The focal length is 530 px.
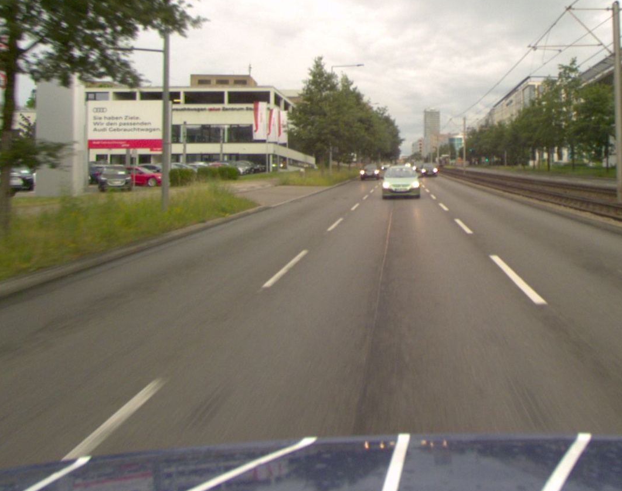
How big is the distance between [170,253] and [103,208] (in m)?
3.98

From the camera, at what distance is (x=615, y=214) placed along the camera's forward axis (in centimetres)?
1552

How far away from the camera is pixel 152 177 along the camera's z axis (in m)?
42.3

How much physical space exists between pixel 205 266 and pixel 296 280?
235 cm

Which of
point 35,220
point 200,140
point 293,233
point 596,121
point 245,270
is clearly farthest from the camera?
point 200,140

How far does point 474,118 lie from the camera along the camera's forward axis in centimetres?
6553

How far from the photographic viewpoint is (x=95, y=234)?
1158 centimetres

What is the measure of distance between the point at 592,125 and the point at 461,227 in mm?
47619

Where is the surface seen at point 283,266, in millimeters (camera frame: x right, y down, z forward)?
(-388, 313, 9398)

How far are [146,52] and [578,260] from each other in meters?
12.9

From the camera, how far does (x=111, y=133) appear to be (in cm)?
4111

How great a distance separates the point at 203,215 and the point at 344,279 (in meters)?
8.81

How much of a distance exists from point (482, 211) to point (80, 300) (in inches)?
493

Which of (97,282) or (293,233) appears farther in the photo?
(293,233)

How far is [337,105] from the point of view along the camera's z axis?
149 feet

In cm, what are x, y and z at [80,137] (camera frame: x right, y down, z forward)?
(-952, -475, 2435)

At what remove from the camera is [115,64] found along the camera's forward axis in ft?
38.3

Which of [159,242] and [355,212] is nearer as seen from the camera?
[159,242]

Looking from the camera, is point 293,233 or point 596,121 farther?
point 596,121

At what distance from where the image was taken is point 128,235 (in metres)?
12.5

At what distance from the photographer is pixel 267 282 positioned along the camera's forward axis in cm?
815

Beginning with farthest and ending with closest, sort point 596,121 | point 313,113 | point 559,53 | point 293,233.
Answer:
1. point 596,121
2. point 313,113
3. point 559,53
4. point 293,233

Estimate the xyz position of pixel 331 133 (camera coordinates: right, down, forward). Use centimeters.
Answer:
(190, -932, 4403)
